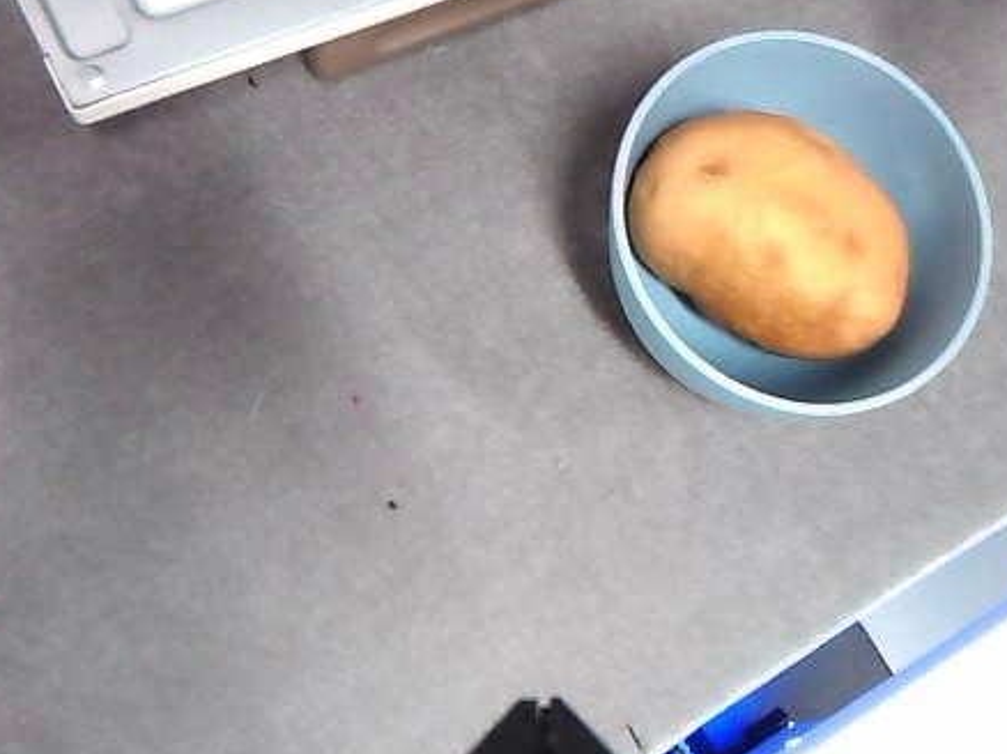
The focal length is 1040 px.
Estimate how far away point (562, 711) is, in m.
0.127
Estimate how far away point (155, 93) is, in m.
0.292
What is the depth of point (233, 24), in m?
0.296
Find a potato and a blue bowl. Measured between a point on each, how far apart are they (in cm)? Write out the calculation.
Potato: at (755, 212), depth ~ 30.6 cm
Blue bowl: at (815, 79), depth ~ 33.4 cm
Offset across the image ~ 5.6 cm
Depth offset = 33.4 - 30.6 = 2.8 cm
Total distance = sqrt(offset across the image**2 + depth offset**2) = sqrt(5.6**2 + 2.8**2) = 6.3 cm
